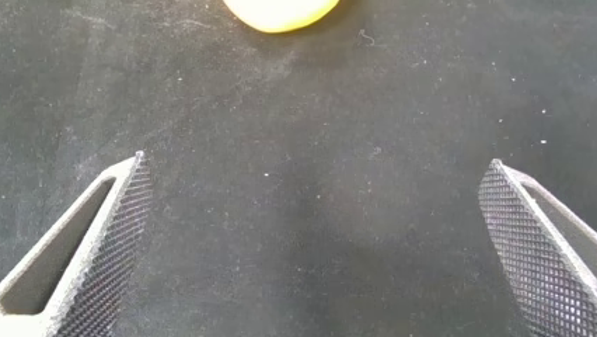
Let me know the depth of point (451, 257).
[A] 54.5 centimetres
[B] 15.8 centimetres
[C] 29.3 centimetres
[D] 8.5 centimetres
C
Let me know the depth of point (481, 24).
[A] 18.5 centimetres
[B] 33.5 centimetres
B
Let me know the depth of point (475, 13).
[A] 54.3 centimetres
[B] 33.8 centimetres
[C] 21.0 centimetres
B
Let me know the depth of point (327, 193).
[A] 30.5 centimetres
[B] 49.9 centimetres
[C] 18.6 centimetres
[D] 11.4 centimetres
A
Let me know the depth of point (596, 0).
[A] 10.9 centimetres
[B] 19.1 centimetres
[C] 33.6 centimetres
C
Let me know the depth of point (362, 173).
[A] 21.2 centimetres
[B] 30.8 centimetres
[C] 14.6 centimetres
B
